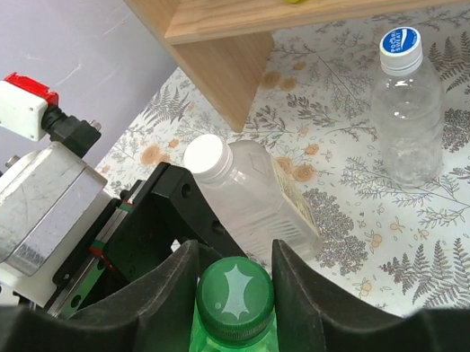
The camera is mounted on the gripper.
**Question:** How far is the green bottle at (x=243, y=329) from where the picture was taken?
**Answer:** 12.5 cm

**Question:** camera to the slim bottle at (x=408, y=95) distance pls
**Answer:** 29.5 cm

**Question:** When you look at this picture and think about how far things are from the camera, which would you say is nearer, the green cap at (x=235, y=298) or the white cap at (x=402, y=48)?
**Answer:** The green cap

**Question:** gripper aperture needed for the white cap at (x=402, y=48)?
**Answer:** 3.0 cm

